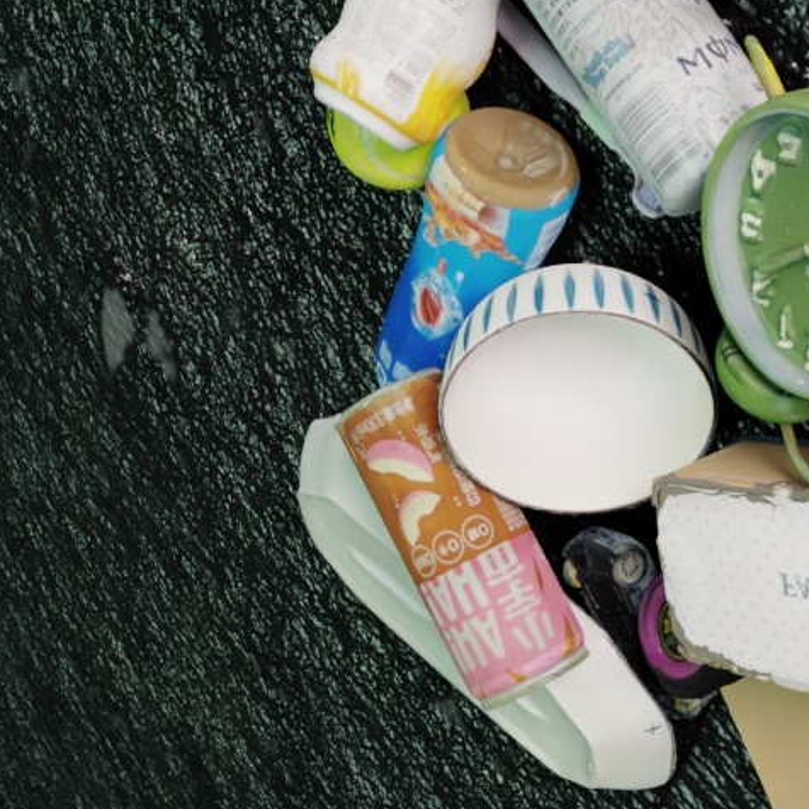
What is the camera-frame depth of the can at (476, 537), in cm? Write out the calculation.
Edge pixels: (385, 386), (539, 684)
Real span parallel to the image plane ≈ 15.0 cm
Span in pixels = √((539 − 385)² + (684 − 386)²) = 335 px
Focal length ≈ 1560 px
Distance = focal length × real span ÷ span in pixels = 1560 × 15.0 ÷ 335 = 69.9 cm
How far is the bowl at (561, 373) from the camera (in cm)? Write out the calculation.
Edge pixels: (438, 401), (716, 401)
Real span parallel to the image plane ≈ 12.0 cm
Span in pixels = 716 − 438 = 278 px
Distance = focal length × real span ÷ span in pixels = 1560 × 12.0 ÷ 278 = 67.3 cm
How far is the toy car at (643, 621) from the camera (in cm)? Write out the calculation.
Edge pixels: (580, 531), (709, 701)
Real span parallel to the image plane ≈ 10.2 cm
Span in pixels = √((709 − 580)² + (701 − 531)²) = 213 px
Distance = focal length × real span ÷ span in pixels = 1560 × 10.2 ÷ 213 = 74.7 cm
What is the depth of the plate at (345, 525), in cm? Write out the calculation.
Edge pixels: (302, 449), (669, 778)
Real span parallel to the image plane ≈ 25.5 cm
Span in pixels = √((669 − 302)² + (778 − 449)²) = 493 px
Distance = focal length × real span ÷ span in pixels = 1560 × 25.5 ÷ 493 = 80.7 cm
